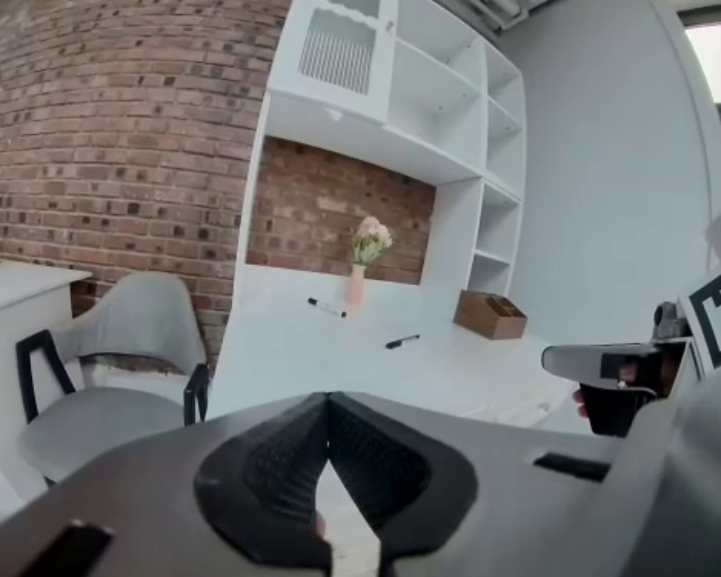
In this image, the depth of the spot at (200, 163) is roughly 23 inches.
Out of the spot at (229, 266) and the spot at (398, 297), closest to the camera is the spot at (229, 266).
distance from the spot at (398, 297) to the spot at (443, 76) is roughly 33 inches
